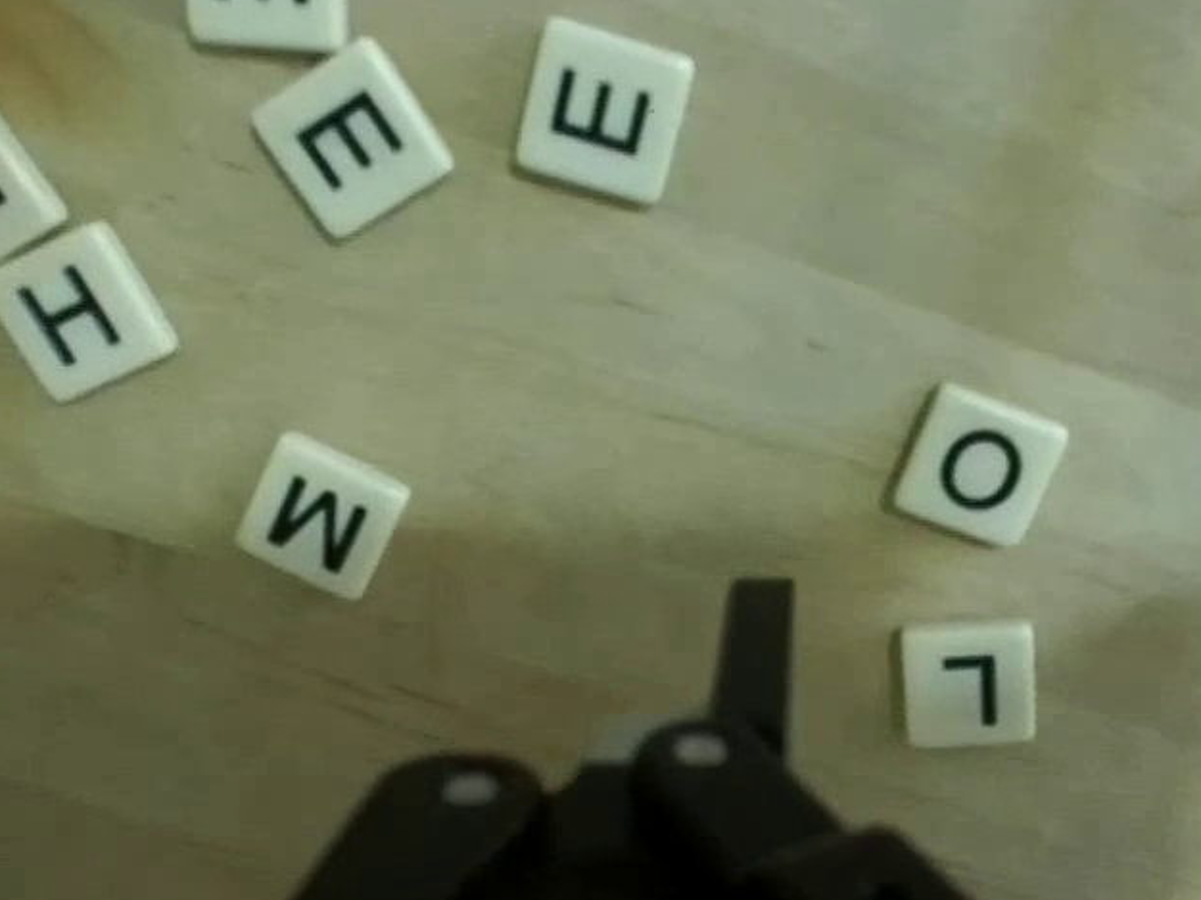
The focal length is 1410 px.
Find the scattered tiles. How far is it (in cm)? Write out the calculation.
Pixel: (81, 315)
Endpoints: (40, 246), (118, 380)
Size in the image = √((118 − 40)² + (380 − 246)²) = 155 px
Real size ≈ 1.9 cm
Distance from the camera = focal length × real size / size in the image = 1410 × 1.9 / 155 = 17.3 cm
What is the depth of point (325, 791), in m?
0.214
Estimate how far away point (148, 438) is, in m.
0.194
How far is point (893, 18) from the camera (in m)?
0.173
